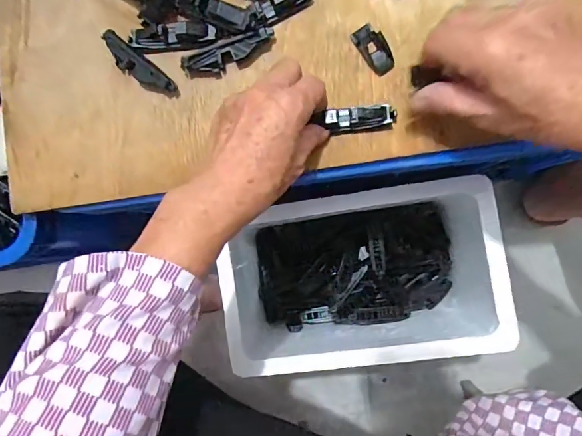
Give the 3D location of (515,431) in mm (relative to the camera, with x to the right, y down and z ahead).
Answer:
(184, 176, 352)

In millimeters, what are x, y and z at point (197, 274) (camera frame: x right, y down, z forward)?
(-57, 34, 245)

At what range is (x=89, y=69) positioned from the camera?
366 mm

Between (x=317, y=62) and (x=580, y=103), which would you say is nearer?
(x=580, y=103)

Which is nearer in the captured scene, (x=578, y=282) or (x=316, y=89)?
(x=316, y=89)

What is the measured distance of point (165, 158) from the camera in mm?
365

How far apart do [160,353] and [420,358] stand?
1.026 feet

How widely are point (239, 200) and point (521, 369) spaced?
0.55 m

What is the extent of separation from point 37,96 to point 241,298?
0.29 metres

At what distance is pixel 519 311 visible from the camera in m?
0.62

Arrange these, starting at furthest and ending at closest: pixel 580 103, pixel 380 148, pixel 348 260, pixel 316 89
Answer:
pixel 348 260 → pixel 380 148 → pixel 316 89 → pixel 580 103

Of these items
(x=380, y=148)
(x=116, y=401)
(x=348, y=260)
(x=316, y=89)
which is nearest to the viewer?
(x=116, y=401)

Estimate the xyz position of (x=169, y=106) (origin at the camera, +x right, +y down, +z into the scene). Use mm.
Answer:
(-108, -99, 363)

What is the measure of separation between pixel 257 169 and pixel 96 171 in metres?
0.19

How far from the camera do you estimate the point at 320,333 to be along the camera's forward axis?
551 millimetres

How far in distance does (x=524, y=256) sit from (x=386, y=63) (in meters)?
0.42

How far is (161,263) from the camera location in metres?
0.23

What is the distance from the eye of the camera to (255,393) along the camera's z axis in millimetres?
669

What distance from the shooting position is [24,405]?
0.20m

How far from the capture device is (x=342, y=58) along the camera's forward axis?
352 mm

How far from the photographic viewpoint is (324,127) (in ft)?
1.11

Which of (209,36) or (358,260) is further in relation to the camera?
(358,260)

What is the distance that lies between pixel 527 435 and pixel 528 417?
0.046 ft
